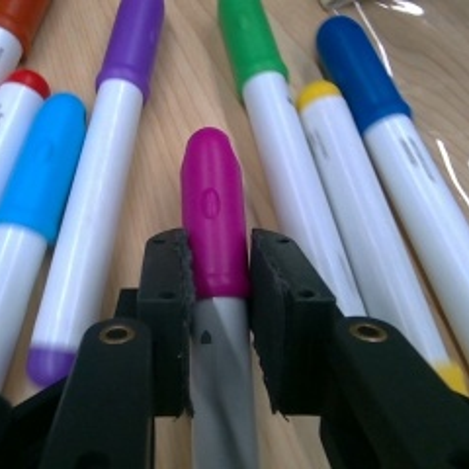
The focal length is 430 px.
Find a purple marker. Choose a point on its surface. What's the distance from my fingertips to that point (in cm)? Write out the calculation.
Where the fingertips would meet: at (216, 267), depth ~ 11.2 cm
Purple marker: at (73, 296), depth ~ 10.3 cm
Forward = object depth - fingertip depth = 10.3 - 11.2 = -0.9 cm
Right of the fingertips ~ -3.5 cm
Down from the fingertips ~ 0.6 cm
Total distance = sqrt(forward**2 + right**2 + down**2) = sqrt((-0.9)**2 + (-3.5)**2 + 0.6**2) = 3.7 cm
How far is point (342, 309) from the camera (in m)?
0.104
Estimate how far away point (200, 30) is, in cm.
15.9
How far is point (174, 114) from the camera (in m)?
0.143
